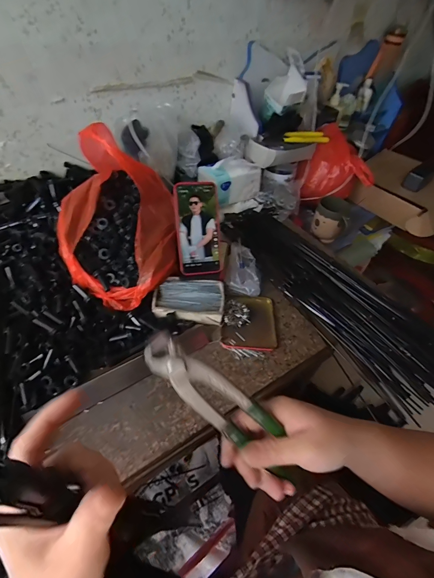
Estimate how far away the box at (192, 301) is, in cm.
56.0
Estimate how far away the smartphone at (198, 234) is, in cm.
54.7
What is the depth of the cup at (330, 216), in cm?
84.4
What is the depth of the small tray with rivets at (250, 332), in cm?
56.5
